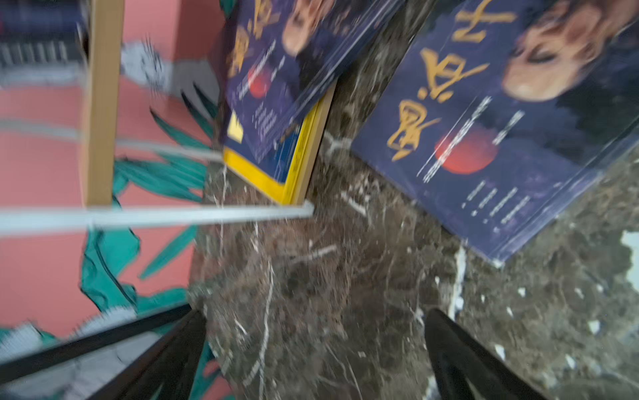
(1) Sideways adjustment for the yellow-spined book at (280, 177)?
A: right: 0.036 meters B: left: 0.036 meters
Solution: B
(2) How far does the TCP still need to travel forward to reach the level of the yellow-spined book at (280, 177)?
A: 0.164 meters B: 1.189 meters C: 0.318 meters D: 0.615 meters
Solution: A
